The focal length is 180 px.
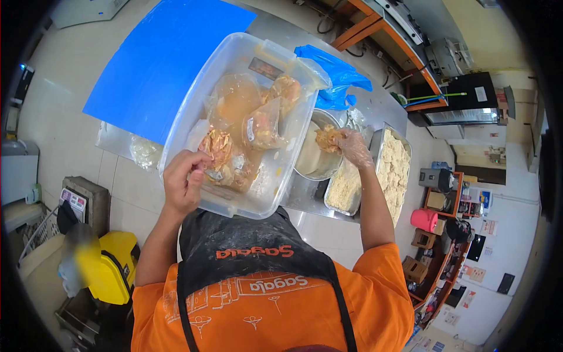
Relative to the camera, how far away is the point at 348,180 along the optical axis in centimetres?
72.3

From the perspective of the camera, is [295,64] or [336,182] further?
[336,182]

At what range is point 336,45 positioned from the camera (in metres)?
1.430

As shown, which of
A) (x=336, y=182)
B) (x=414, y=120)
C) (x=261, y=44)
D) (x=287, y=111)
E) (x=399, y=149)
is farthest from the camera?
(x=414, y=120)

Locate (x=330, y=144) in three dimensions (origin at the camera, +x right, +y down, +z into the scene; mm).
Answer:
(163, -93, 536)

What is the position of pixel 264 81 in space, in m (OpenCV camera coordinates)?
(-0.047, -0.323, 0.571)

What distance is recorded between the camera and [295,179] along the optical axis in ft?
2.197

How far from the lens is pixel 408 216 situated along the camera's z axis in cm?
221.5

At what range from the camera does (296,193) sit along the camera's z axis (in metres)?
0.682

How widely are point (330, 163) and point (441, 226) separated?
2.839m

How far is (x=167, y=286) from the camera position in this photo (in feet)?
0.628

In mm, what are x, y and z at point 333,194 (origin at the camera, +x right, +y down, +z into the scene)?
(221, 79, 694)

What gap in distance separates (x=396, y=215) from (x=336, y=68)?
2.478ft

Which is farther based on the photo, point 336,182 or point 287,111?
point 336,182

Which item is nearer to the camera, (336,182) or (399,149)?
(336,182)

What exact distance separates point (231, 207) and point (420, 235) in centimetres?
331.1

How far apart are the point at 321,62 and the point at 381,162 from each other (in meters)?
0.501

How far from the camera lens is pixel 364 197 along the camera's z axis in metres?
0.451

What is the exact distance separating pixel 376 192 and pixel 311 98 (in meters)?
0.298

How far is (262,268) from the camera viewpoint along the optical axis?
0.198 meters

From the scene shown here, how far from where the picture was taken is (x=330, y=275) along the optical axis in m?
0.227

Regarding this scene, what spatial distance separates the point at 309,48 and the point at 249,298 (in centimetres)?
83.0

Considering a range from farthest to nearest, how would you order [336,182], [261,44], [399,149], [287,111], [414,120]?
1. [414,120]
2. [399,149]
3. [336,182]
4. [287,111]
5. [261,44]
